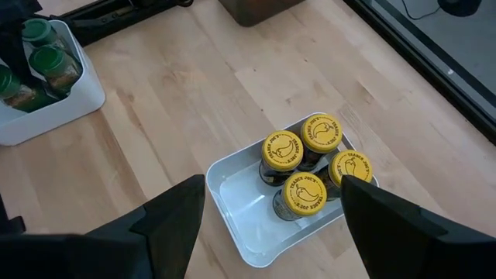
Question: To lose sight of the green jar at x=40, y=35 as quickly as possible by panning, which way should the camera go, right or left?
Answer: right

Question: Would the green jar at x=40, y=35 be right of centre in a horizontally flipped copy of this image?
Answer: yes

